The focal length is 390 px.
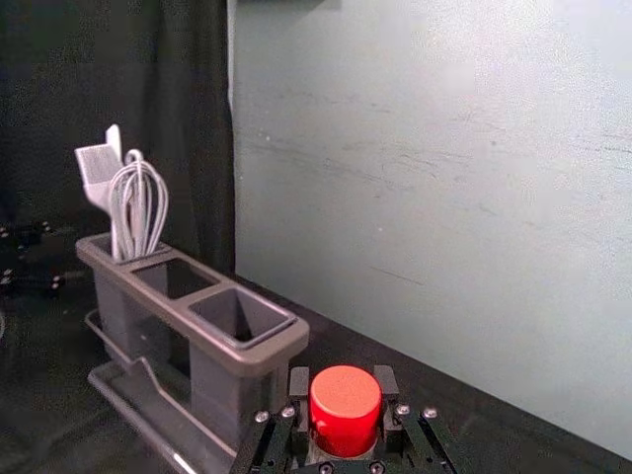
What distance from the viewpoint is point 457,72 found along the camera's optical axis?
0.655m

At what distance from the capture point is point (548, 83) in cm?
58.7

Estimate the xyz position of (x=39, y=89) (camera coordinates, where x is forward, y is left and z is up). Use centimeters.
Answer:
(73.6, 52.6, 28.4)

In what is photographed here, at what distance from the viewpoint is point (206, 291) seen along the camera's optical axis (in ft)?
0.946

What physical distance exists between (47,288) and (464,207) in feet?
2.106

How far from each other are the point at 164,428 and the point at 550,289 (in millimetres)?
631

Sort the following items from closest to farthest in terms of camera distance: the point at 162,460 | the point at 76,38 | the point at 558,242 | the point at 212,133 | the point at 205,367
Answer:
the point at 205,367 < the point at 162,460 < the point at 558,242 < the point at 76,38 < the point at 212,133

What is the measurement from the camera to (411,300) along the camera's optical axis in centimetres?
82.9

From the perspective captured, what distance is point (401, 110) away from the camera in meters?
0.729

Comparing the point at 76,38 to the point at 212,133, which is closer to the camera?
the point at 76,38

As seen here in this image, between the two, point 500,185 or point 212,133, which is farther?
point 212,133

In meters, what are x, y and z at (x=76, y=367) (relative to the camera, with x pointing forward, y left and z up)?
(0.423, 0.262, -0.143)

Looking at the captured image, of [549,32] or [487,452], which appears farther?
[549,32]

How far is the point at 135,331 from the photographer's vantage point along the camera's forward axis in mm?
351

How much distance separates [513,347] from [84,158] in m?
0.749

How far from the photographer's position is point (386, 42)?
2.329ft

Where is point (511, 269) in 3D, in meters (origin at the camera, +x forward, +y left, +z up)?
(0.693, -0.351, -0.056)

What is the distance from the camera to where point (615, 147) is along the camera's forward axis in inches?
22.14

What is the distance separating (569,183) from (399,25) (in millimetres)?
393

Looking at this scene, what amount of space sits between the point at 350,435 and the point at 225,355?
0.124 metres

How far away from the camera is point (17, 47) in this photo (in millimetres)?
693

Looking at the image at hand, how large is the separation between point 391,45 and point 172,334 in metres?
0.613

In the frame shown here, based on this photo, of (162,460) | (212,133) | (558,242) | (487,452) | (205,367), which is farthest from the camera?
(212,133)
